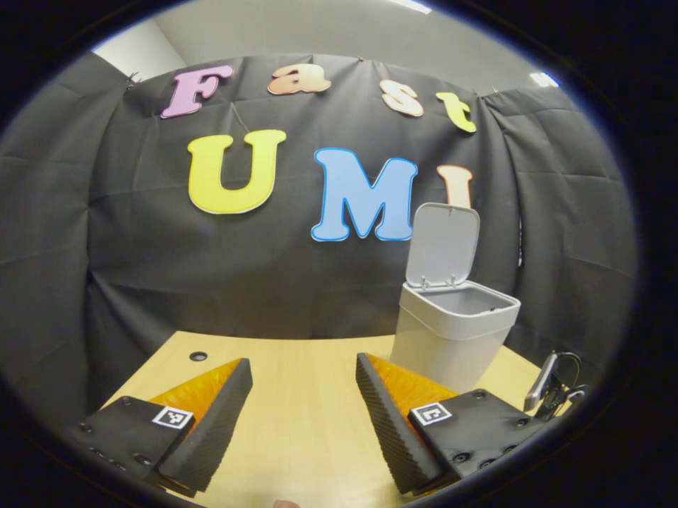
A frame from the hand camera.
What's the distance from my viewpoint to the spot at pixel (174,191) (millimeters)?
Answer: 622
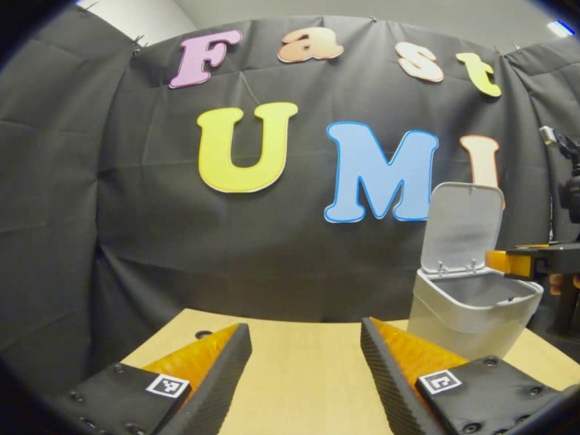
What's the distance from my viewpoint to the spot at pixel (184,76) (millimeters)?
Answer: 786
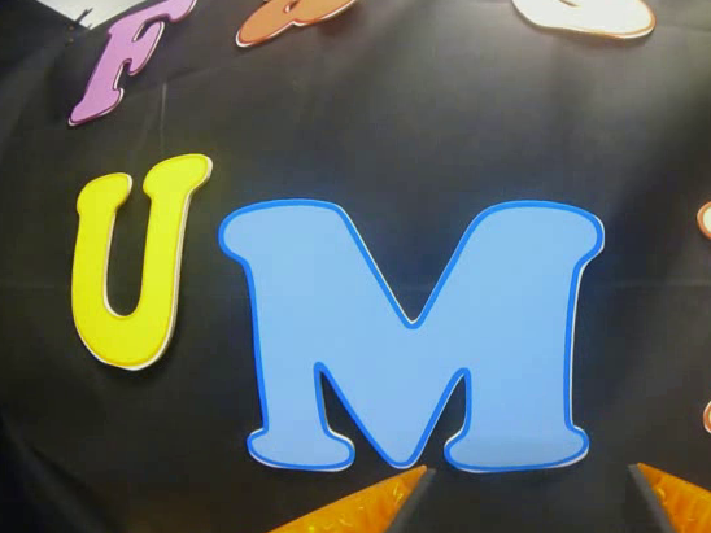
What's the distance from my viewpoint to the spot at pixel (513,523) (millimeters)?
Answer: 302
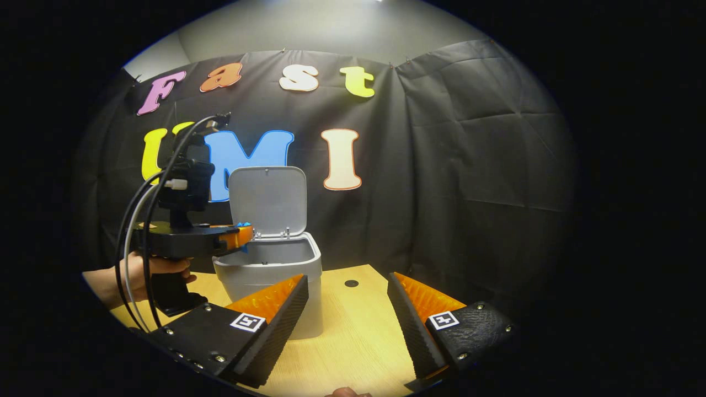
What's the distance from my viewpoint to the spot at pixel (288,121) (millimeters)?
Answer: 601
